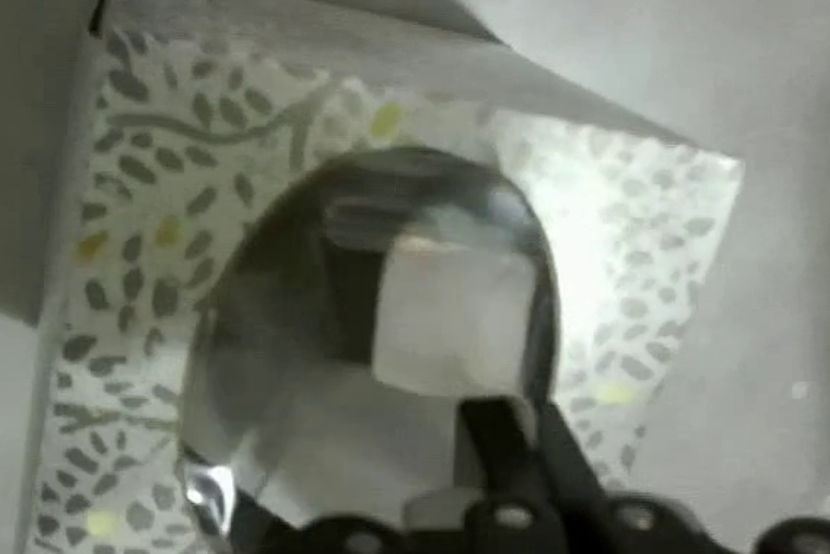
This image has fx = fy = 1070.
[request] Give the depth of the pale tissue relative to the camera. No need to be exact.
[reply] 17 cm
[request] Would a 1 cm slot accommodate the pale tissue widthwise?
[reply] no
